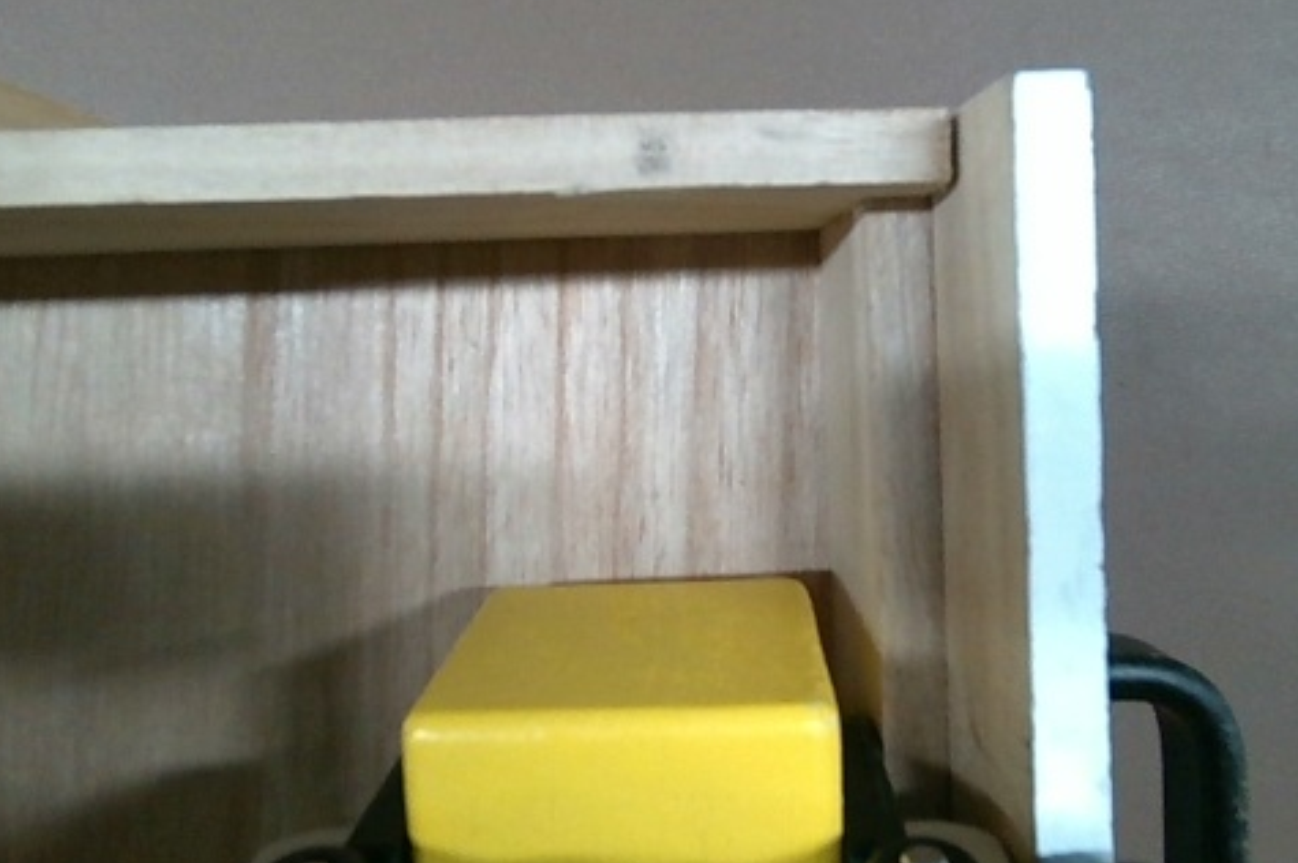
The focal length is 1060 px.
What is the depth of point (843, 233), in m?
0.144
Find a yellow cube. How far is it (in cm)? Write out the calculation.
Position in the image: (627, 746)
Edge pixels: (408, 805), (840, 805)
Apparent span = 840 - 408 = 432 px
Real span ≈ 4.6 cm
Depth = focal length * real span / apparent span = 1060 * 4.6 / 432 = 11.3 cm
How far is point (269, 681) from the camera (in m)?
0.160
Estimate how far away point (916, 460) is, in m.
0.135
